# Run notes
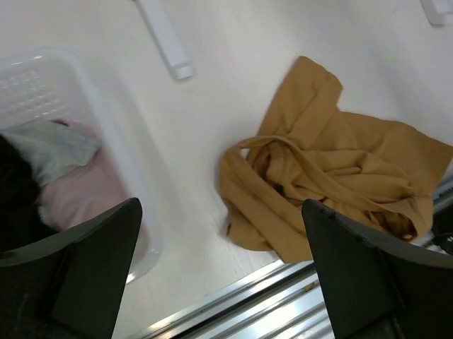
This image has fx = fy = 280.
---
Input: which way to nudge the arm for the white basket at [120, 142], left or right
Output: left
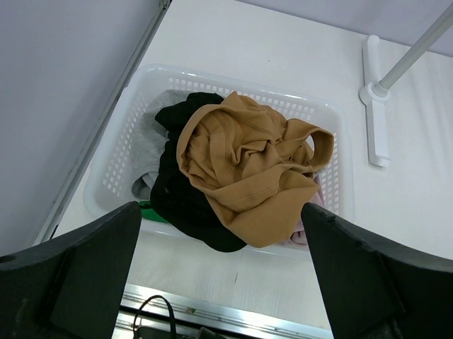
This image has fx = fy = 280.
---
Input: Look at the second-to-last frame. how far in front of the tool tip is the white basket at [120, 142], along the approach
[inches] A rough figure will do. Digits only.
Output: 5
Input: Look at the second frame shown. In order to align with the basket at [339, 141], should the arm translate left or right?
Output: right
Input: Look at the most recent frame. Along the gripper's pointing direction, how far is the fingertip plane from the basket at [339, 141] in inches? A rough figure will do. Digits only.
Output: 9
